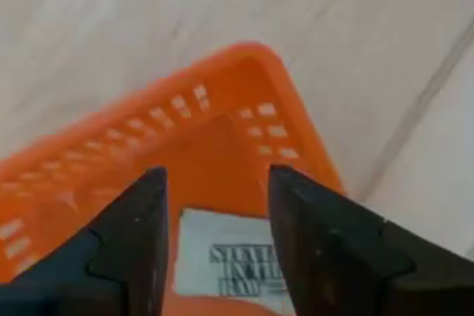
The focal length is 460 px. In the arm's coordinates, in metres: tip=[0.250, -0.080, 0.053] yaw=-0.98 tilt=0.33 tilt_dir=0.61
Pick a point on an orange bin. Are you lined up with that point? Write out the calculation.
Orange bin: at (214, 123)
Spot straight below the gripper: (200, 148)
Gap right in the picture ~ 0.005 m
Gap up in the picture ~ 0.009 m
Picture right, in the arm's axes = (cos(yaw), sin(yaw)) = (cos(-0.98), sin(-0.98)) = (0.557, -0.830)
Picture up, in the arm's axes = (-sin(yaw), cos(yaw)) = (0.830, 0.557)
Move = gap right * picture right + gap up * picture up = 0.005 * (0.557, -0.830) + 0.009 * (0.830, 0.557) = (0.010, 0.001) m
Goal = tip + move = (0.250, -0.080) + (0.010, 0.001) = (0.260, -0.079) m
Distance to move = sqrt(0.010**2 + 0.001**2) = 0.010 m
Lined up (within 0.02 m)? 0.010 < 0.02, so yes
